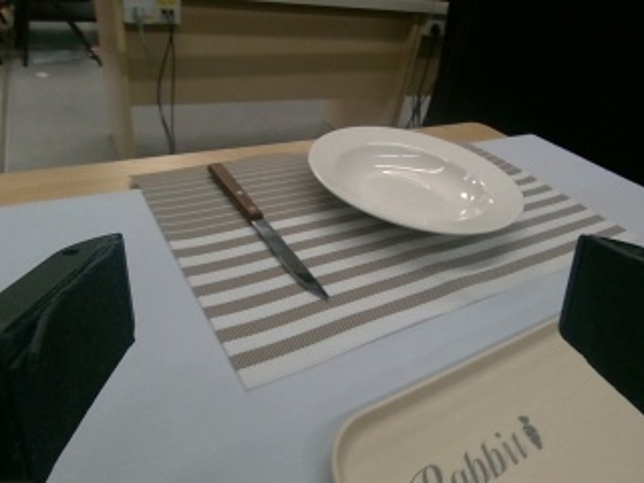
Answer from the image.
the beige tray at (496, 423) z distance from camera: 0.256 m.
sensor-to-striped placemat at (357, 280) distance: 0.345 m.
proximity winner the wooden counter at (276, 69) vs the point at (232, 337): The point at (232, 337).
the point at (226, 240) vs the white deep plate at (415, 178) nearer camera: The point at (226, 240).
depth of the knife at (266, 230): 0.375 m.
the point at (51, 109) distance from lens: 2.134 m.
